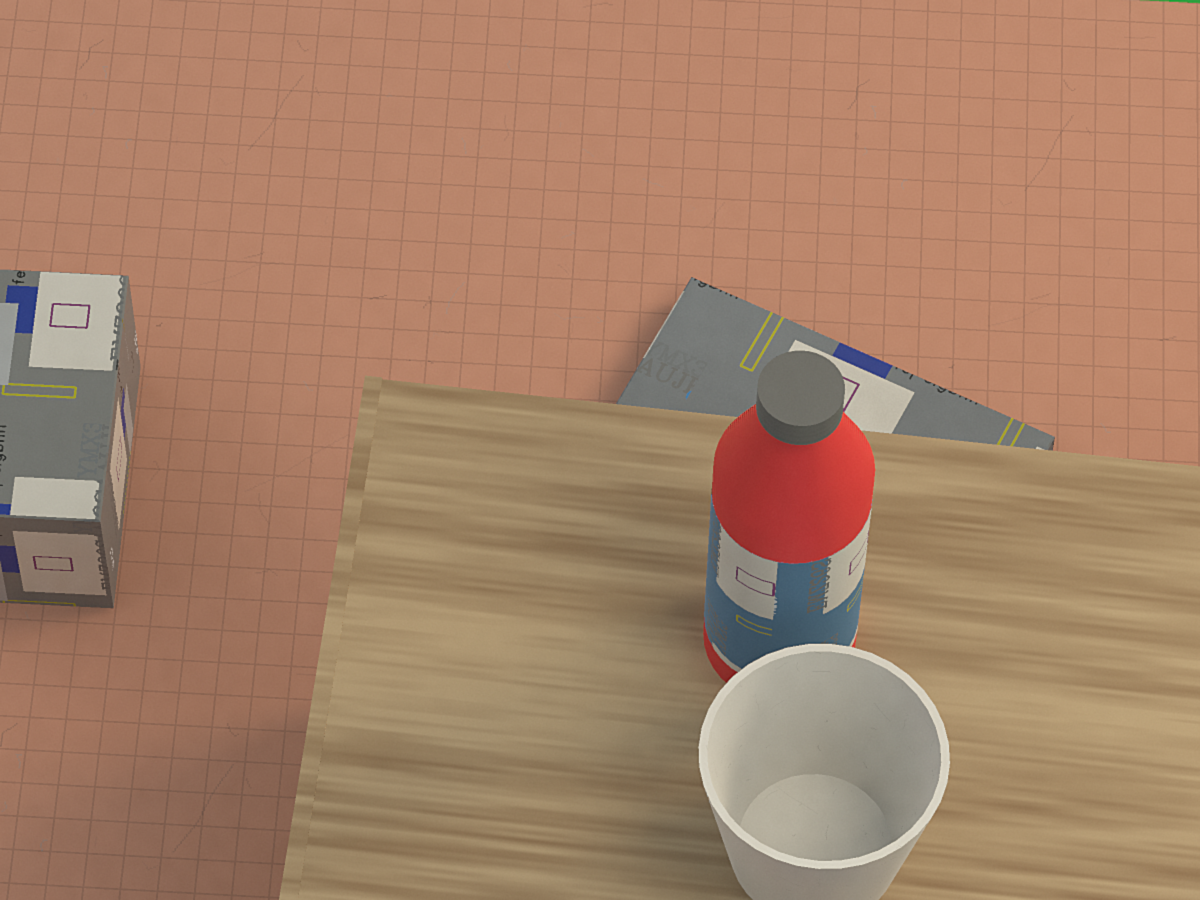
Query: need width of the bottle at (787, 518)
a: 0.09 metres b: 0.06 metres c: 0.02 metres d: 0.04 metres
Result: b
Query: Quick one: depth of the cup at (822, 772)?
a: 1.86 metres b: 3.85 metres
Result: a
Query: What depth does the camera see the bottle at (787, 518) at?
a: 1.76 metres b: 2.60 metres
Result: a
